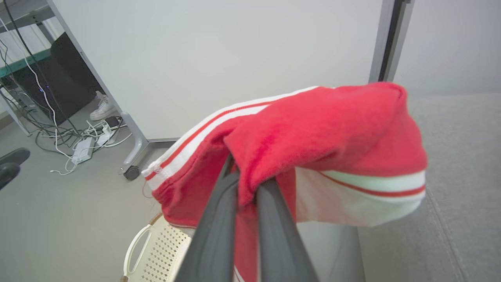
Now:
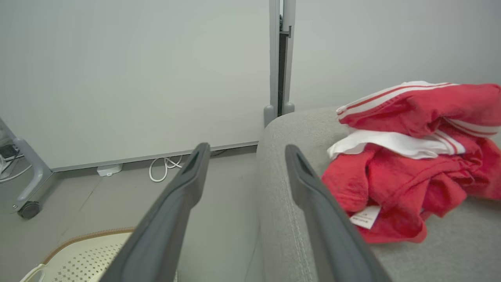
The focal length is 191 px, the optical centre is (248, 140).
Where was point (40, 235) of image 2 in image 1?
[140, 196]
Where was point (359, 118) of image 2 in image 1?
moved
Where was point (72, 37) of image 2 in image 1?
[171, 18]
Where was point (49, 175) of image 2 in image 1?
[146, 145]
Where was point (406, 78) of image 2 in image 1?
out of view
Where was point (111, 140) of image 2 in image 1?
[197, 118]
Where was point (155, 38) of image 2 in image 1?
[249, 13]
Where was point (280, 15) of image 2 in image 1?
out of view
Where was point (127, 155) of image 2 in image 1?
hidden
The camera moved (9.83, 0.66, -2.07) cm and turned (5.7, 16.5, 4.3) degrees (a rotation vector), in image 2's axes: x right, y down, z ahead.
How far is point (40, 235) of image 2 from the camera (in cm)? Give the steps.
Match in image 1: (140, 196)
Lens distortion: too large to triangulate
Depth ≈ 60.2 cm
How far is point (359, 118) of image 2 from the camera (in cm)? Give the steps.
Match in image 1: it moved, so can't triangulate
Depth ≈ 24.7 cm
